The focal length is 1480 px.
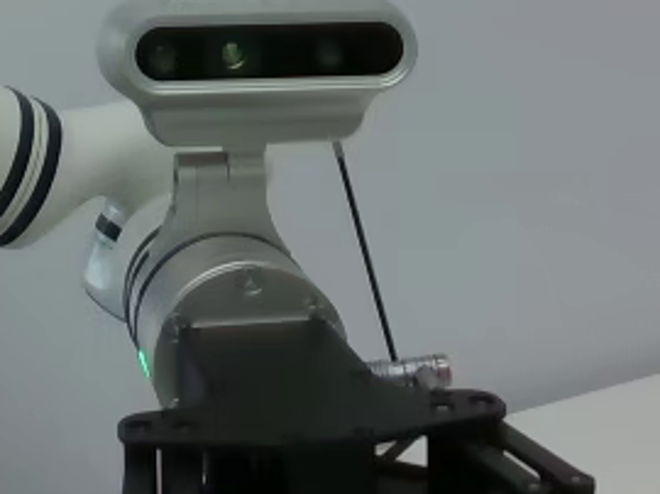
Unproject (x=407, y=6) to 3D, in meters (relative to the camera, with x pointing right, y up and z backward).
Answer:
(0.046, 0.142, -0.869)

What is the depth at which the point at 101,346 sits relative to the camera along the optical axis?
2.881 feet

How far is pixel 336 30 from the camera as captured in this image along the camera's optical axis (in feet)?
1.407

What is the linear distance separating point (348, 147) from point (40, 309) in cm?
20.6

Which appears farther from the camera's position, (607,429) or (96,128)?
(607,429)

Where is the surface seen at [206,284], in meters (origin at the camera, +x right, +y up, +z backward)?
(-0.037, -0.011, -0.443)

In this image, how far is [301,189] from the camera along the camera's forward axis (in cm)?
88.3

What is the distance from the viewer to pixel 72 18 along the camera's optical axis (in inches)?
33.25

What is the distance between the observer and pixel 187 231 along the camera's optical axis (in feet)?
1.564

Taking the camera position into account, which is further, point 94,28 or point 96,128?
point 94,28

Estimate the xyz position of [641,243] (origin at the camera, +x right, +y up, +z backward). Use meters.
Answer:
(0.186, 0.003, -0.910)

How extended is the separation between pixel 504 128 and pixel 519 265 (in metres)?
0.083

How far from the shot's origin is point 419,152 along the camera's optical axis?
34.87 inches

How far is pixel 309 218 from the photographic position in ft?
2.907

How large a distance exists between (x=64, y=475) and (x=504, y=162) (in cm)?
32.3

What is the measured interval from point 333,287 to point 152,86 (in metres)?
0.484

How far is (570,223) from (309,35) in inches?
19.71

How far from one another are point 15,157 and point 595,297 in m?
0.490

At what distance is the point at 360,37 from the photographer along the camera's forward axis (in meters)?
0.430

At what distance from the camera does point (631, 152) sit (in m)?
0.900
